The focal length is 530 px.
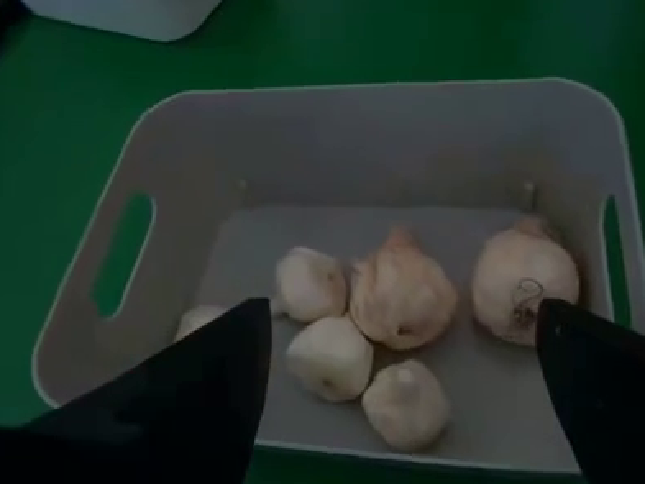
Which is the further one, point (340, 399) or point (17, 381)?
point (17, 381)

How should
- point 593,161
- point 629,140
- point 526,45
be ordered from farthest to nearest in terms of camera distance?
1. point 526,45
2. point 629,140
3. point 593,161

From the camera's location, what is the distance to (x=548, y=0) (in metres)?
0.333

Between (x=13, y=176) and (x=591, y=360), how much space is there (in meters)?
0.382

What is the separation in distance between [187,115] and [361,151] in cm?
8.1

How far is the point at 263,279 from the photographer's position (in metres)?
0.278

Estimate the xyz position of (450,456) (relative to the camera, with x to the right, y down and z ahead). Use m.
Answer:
(0.053, 0.088, 0.216)

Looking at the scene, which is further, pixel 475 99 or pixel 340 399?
pixel 340 399

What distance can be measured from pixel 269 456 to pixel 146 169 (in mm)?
139

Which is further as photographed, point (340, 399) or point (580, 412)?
point (340, 399)

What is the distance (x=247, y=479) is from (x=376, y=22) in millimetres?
293

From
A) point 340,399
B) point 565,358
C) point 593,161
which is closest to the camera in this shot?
point 565,358

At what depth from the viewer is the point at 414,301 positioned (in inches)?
8.62

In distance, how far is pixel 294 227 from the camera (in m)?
0.289

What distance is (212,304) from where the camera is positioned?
278 millimetres

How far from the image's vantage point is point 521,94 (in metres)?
0.201

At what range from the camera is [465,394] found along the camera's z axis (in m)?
0.226

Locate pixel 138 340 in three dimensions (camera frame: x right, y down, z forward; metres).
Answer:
(-0.080, 0.043, 0.241)

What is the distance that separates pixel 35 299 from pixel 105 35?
224 mm

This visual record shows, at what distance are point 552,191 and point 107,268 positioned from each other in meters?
0.239

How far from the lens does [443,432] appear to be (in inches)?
8.69

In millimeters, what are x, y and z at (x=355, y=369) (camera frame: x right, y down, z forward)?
(14, 54, 224)

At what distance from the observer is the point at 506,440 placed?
213 millimetres
